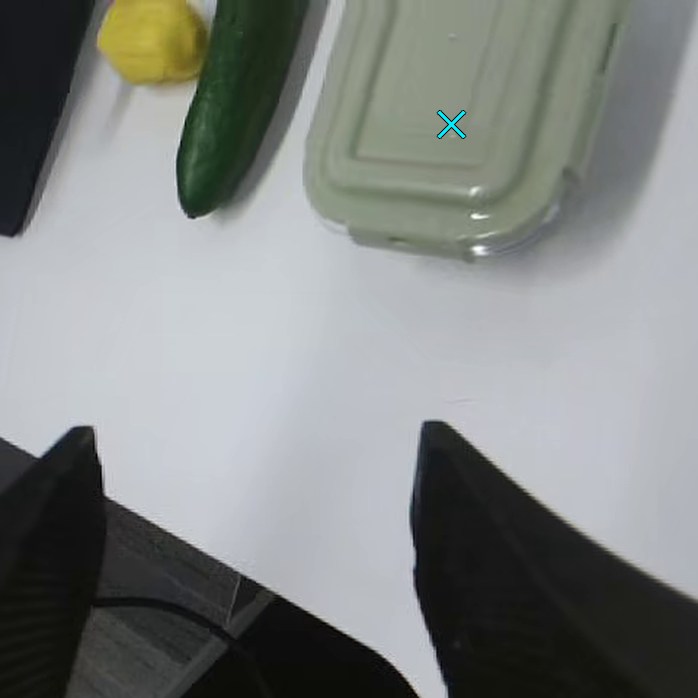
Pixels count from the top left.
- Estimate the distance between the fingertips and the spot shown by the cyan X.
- about 0.183 m
